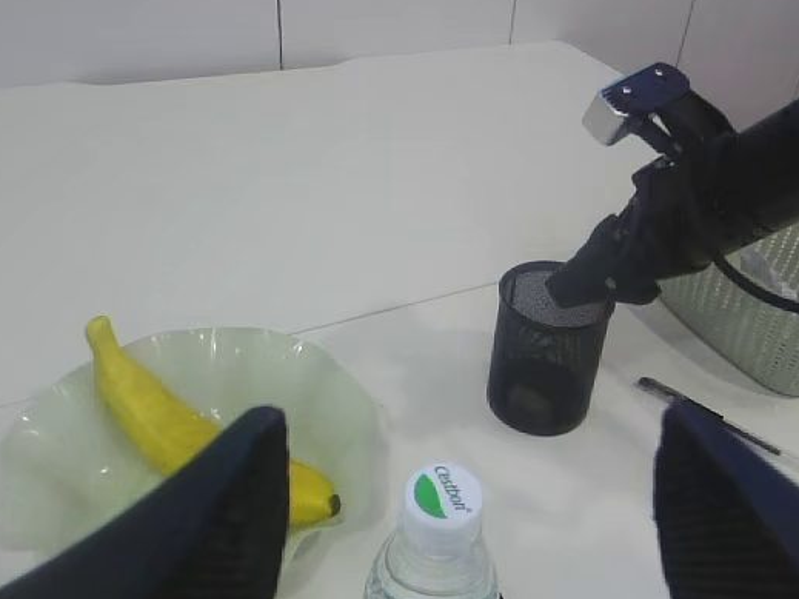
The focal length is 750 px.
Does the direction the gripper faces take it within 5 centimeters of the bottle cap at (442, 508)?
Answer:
No.
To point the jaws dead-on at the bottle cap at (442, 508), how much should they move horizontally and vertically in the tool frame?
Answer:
Left: 0.009 meters, then down: 0.118 meters.
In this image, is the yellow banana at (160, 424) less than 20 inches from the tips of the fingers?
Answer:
Yes.
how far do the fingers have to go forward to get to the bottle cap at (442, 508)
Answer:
0.133 meters.
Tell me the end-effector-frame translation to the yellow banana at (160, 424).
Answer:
Left: 0.196 meters, then down: 0.203 meters, then forward: 0.317 meters.
